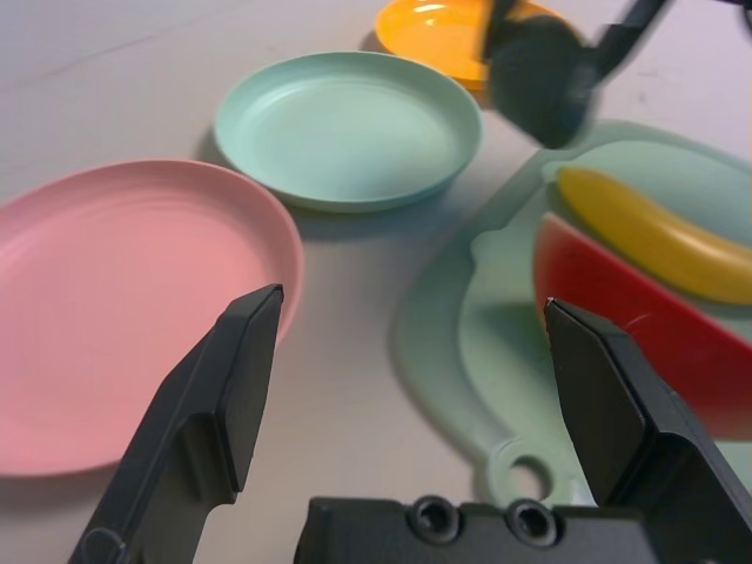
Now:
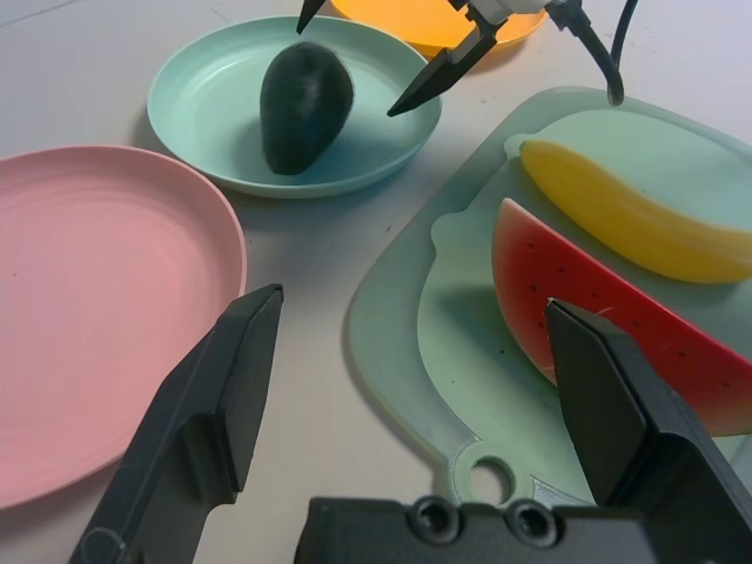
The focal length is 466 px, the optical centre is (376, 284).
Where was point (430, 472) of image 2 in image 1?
[470, 469]
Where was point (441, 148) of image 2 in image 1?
[480, 173]
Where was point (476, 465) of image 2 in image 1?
[515, 463]
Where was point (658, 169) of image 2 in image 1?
[692, 197]
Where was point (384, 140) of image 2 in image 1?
[429, 162]
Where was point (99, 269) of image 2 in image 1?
[166, 271]
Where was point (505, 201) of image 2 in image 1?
[545, 216]
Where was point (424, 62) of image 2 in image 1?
[467, 95]
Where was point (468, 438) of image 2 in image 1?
[508, 438]
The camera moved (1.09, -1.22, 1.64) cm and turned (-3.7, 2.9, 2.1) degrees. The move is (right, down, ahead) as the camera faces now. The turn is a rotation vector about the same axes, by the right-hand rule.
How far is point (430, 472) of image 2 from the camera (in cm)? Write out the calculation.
Same point in image 1: (470, 469)
Lens distortion: small
Without the rotation = (470, 469) rotated by (3.7, -2.9, -2.1) degrees = (450, 431)
Shift in y = 431 − 472 = -41 px
Pixels from centre = 431 − 284 = 147 px
Depth = (focal length × move down − pixels from centre × move ahead) / shift = (466 × (-1.22) − 147 × 1.64) / (-41) = (-568.52 − 241.08) / (-41) = -809.6 / (-41) = 19.7 cm
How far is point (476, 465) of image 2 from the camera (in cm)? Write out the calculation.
Same point in image 1: (515, 463)
Lens distortion: small
Without the rotation = (515, 463) rotated by (3.7, -2.9, -2.1) degrees = (493, 423)
Shift in y = 423 − 465 = -42 px
Pixels from centre = 423 − 284 = 139 px
Depth = (focal length × move down − pixels from centre × move ahead) / shift = (466 × (-1.22) − 139 × 1.64) / (-42) = (-568.52 − 227.96) / (-42) = -796.48 / (-42) = 19.0 cm
